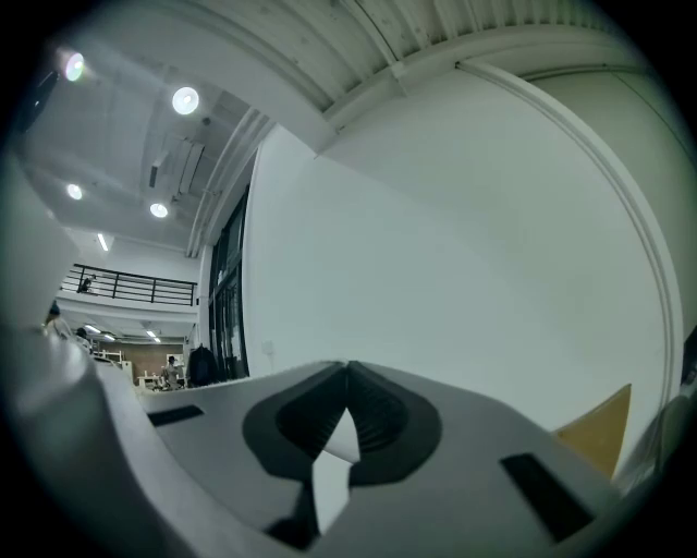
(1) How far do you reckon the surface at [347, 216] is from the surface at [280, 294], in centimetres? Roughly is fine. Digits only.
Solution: 64
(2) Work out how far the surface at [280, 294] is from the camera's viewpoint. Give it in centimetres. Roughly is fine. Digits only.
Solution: 100
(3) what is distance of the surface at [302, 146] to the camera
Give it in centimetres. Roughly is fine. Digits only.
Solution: 121
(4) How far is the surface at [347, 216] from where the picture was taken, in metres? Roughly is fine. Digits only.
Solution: 0.76
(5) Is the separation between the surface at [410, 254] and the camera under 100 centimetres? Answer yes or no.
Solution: yes
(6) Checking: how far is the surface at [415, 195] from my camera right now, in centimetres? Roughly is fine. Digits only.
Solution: 57
